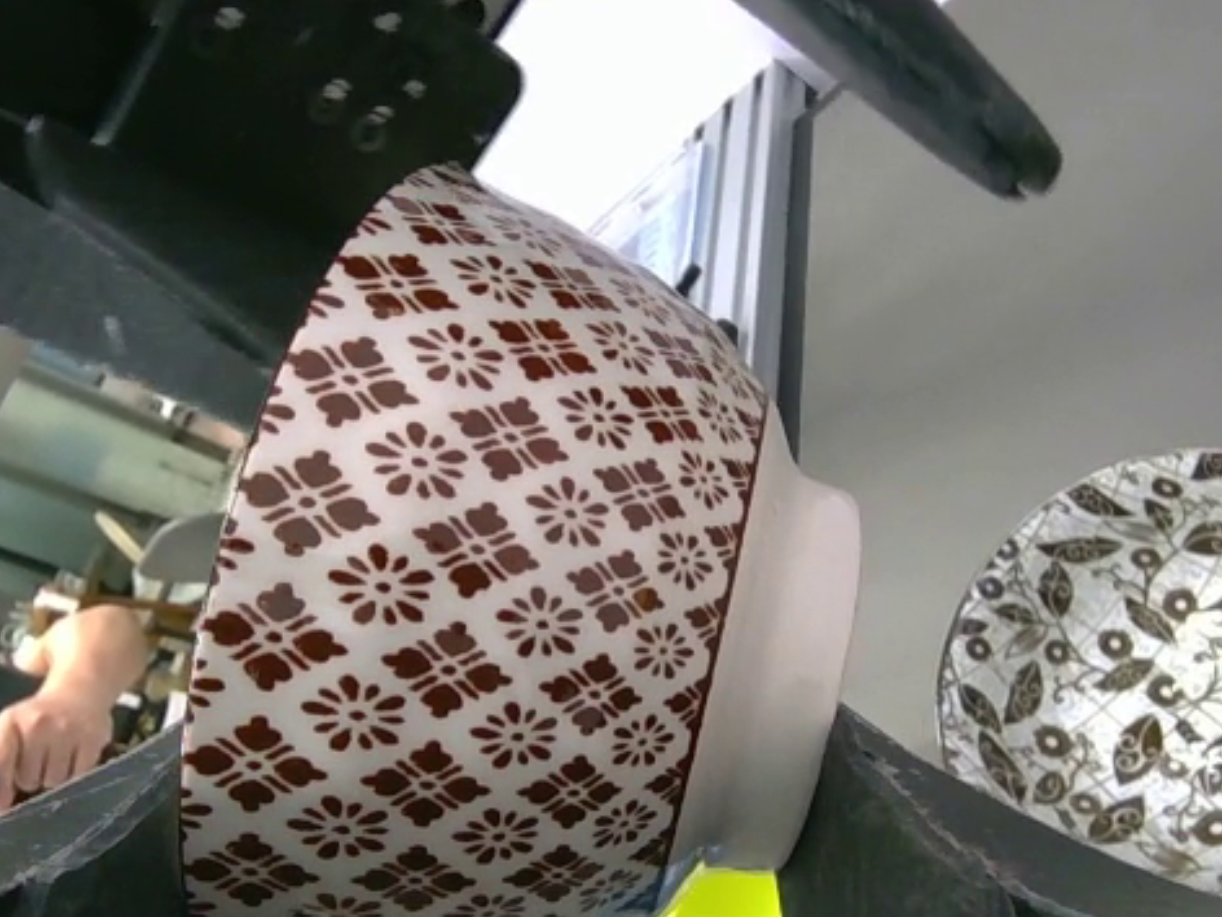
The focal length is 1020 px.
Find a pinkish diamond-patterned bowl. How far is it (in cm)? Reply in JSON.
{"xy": [526, 630], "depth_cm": 9.9}
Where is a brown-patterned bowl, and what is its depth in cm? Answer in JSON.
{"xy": [1158, 687], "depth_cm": 28.8}
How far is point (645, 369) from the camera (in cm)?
11.5
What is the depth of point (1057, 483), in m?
0.354
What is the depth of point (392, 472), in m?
0.099
